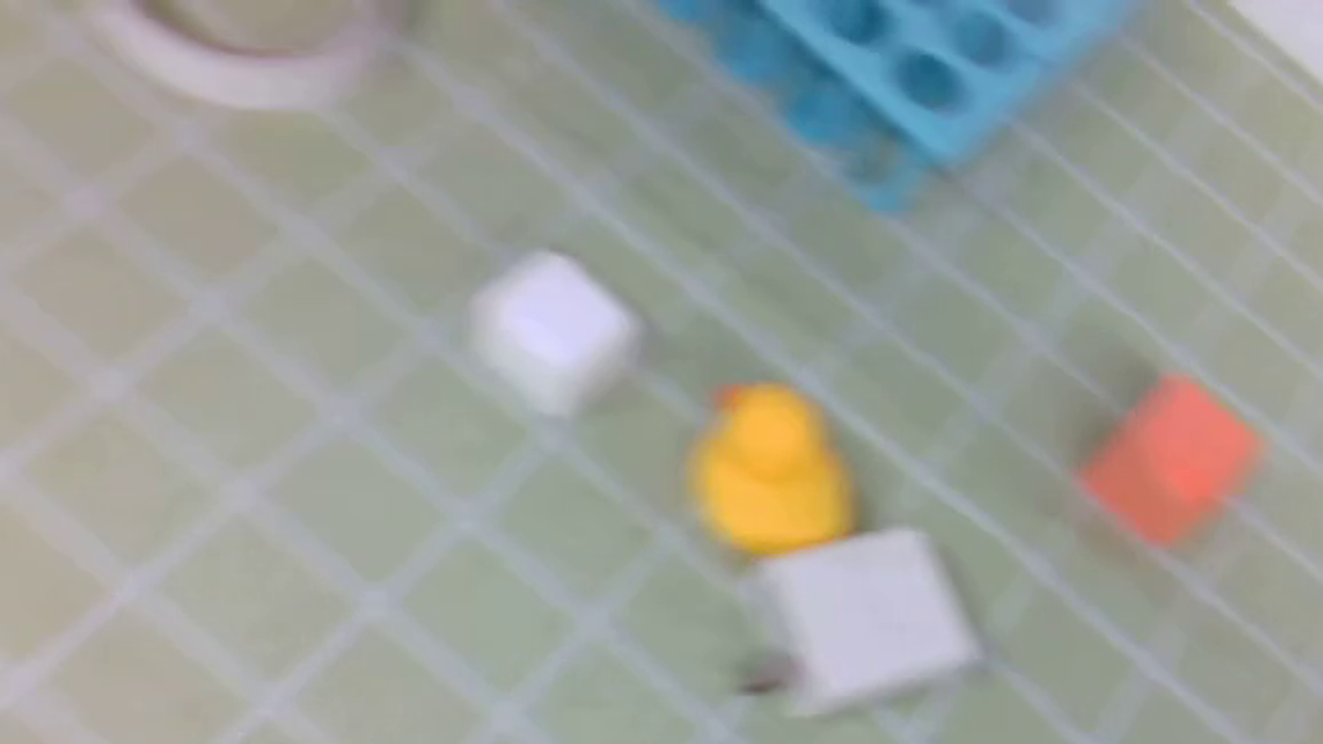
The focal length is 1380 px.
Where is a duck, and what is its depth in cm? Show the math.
Pixel: (765, 470)
Edges: (742, 385), (790, 553)
Apparent size = sqrt((790 - 742)**2 + (553 - 385)**2) = 175 px
True size ~ 5.4 cm
Depth = focal length * true size / apparent size = 1380 * 5.4 / 175 = 42.6 cm
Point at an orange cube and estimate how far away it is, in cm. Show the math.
Pixel: (1173, 463)
Edges: (1122, 521), (1224, 406)
Apparent size = sqrt((1224 - 1122)**2 + (521 - 406)**2) = 154 px
True size ~ 5.1 cm
Depth = focal length * true size / apparent size = 1380 * 5.1 / 154 = 45.7 cm
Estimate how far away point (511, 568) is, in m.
0.421
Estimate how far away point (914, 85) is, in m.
0.493
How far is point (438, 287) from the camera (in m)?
0.453
